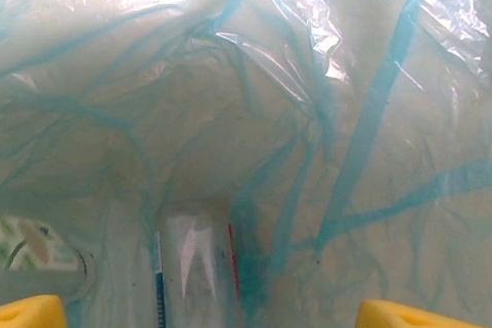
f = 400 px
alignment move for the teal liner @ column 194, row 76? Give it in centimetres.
0.8 cm to the left, 2.9 cm up
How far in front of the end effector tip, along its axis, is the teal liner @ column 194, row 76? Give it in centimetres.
11.8 cm
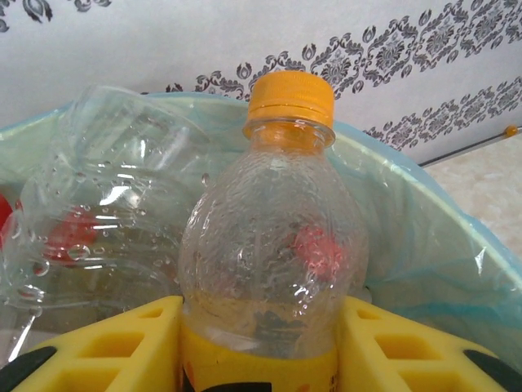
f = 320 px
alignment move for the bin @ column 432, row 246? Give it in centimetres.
5.9 cm to the right, 1.1 cm up
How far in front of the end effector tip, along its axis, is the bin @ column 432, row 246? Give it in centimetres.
2.1 cm
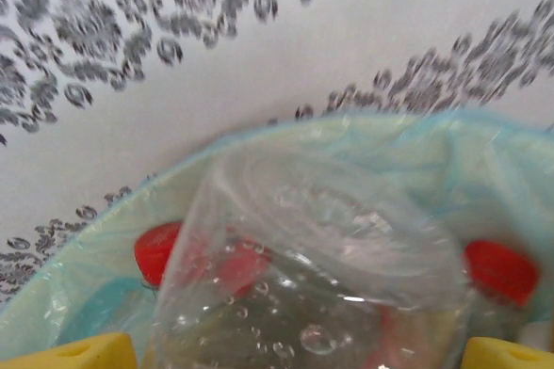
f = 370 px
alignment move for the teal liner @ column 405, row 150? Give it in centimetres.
4.3 cm to the right, 3.2 cm up
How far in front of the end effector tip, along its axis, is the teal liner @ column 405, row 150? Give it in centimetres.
7.6 cm
